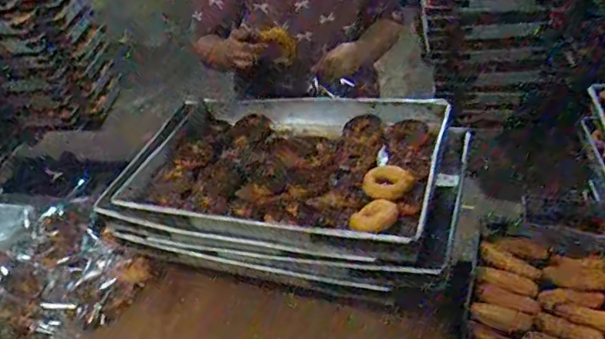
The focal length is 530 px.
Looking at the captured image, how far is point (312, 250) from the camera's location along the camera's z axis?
2.975 feet

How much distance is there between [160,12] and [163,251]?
58.8 centimetres

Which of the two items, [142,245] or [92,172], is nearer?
[142,245]

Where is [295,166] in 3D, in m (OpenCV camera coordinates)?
(-0.014, -0.007, 1.103)

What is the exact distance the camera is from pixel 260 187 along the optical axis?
1.084 meters

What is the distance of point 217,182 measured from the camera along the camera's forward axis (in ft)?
3.650

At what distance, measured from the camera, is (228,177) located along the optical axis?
1114mm

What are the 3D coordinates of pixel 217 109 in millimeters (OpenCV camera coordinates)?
(-212, -149, 1324)

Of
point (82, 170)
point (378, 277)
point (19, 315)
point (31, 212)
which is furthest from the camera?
point (82, 170)

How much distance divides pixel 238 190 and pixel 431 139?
40.6 cm

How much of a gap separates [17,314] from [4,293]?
0.167ft

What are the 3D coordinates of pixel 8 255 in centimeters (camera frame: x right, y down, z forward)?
(-60.3, 17.6, 109.1)

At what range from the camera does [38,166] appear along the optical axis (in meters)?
1.345

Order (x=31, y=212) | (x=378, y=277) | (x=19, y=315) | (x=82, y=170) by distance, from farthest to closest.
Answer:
(x=82, y=170)
(x=31, y=212)
(x=19, y=315)
(x=378, y=277)

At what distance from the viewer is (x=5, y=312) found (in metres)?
1.033

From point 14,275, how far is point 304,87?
719 millimetres

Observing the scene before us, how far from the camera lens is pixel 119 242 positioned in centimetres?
107.3

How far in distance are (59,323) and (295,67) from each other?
71.7 cm

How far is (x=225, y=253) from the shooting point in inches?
39.22

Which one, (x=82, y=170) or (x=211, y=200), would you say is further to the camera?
(x=82, y=170)

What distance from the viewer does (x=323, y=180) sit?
1071 millimetres

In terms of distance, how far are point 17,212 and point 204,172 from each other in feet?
1.545

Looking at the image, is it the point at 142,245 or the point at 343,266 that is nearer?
the point at 343,266
